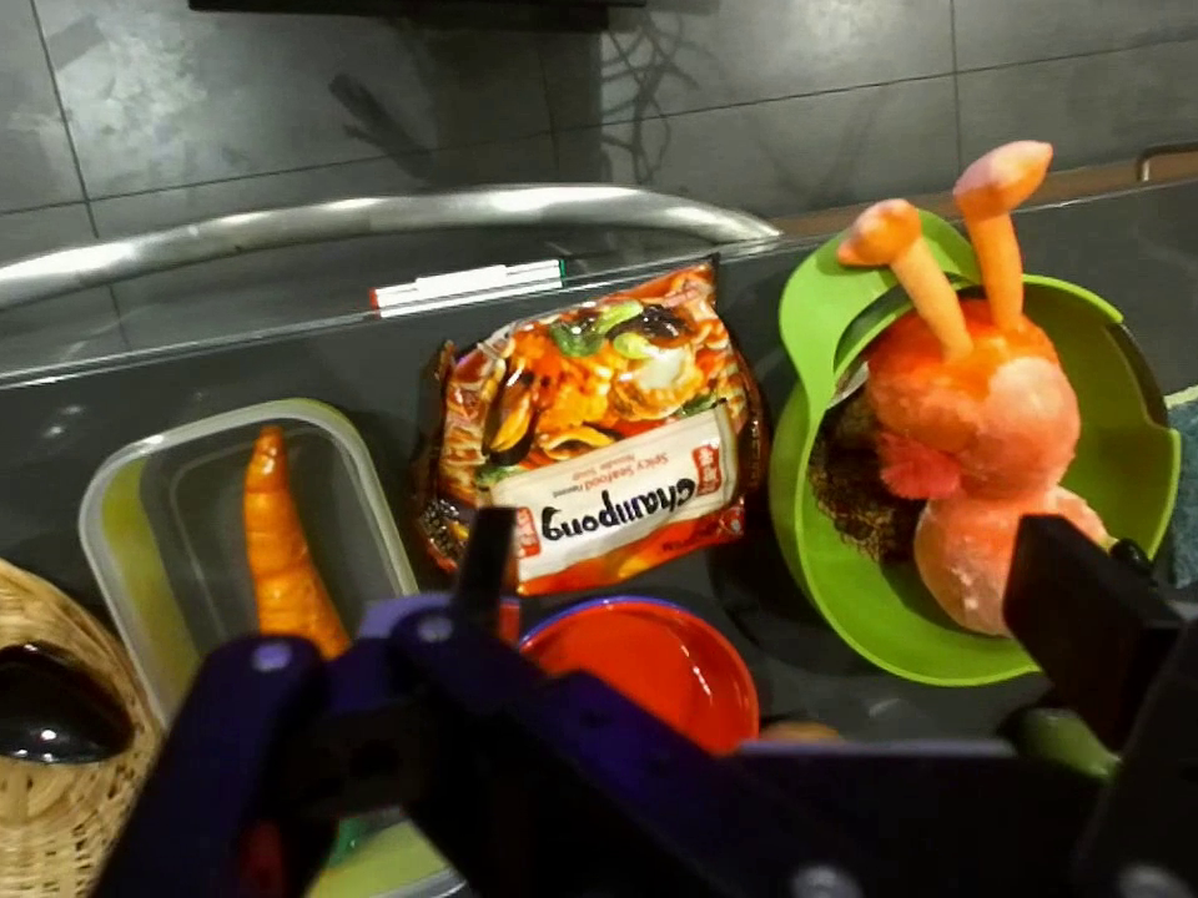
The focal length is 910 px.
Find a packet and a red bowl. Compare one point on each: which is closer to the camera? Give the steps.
Packet: at (602, 415), depth ≈ 41.0 cm
Red bowl: at (634, 640), depth ≈ 45.6 cm
Depths: 41.0 < 45.6
Answer: packet
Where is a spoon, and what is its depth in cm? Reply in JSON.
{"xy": [25, 709], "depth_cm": 40.4}
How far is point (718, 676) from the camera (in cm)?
45.5
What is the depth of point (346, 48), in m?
1.19
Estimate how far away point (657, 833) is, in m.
0.08
